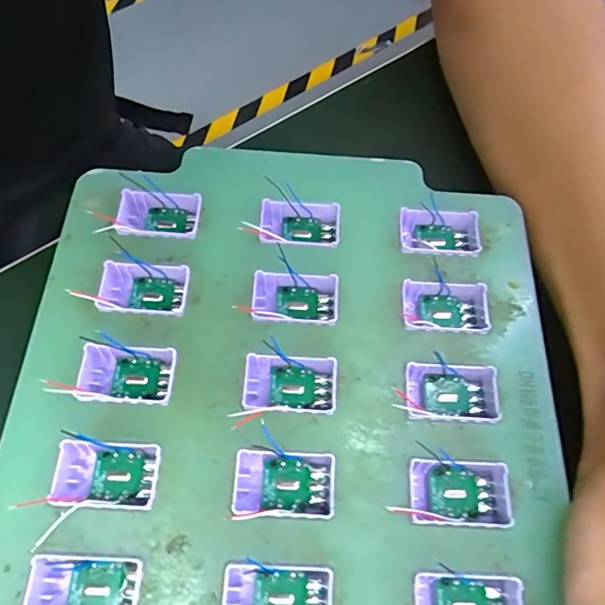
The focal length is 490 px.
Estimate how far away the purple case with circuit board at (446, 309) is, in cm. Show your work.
Endpoints: (402, 304), (488, 308)
Real span: about 3.2 cm
Span in the image = sqrt((488 - 402)^2 + (308 - 304)^2) = 86 px
Depth = focal length * real span / span in the image = 490 * 3.2 / 86 = 18.2 cm
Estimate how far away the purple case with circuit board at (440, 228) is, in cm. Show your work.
Endpoints: (399, 229), (479, 233)
Real span: about 3.2 cm
Span in the image = sqrt((479 - 399)^2 + (233 - 229)^2) = 80 px
Depth = focal length * real span / span in the image = 490 * 3.2 / 80 = 19.6 cm
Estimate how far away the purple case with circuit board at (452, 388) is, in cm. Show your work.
Endpoints: (405, 390), (497, 394)
Real span: about 3.2 cm
Span in the image = sqrt((497 - 405)^2 + (394 - 390)^2) = 92 px
Depth = focal length * real span / span in the image = 490 * 3.2 / 92 = 17.0 cm
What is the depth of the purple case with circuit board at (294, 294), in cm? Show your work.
Endpoints: (252, 295), (338, 300)
Real span: about 3.2 cm
Span in the image = sqrt((338 - 252)^2 + (300 - 295)^2) = 86 px
Depth = focal length * real span / span in the image = 490 * 3.2 / 86 = 18.2 cm
